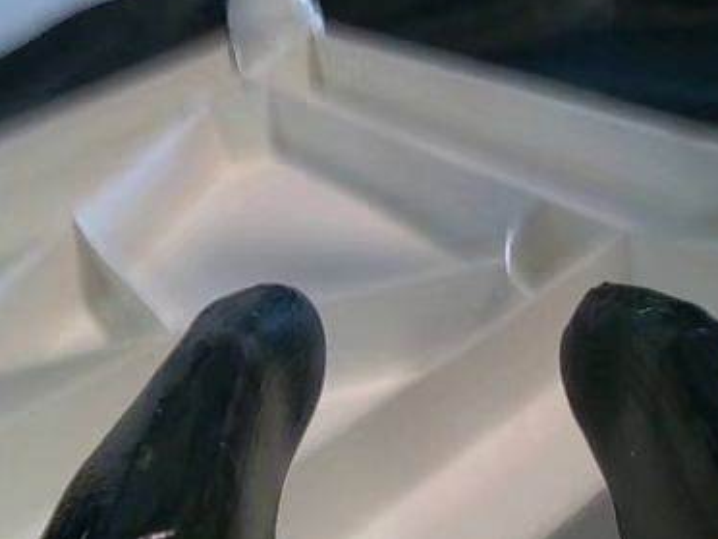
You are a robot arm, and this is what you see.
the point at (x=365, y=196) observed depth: 30.4 centimeters
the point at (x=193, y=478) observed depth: 6.3 centimeters
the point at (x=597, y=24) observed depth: 44.5 centimeters
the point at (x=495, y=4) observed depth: 49.9 centimeters
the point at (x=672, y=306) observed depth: 8.4 centimeters
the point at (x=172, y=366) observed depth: 7.6 centimeters
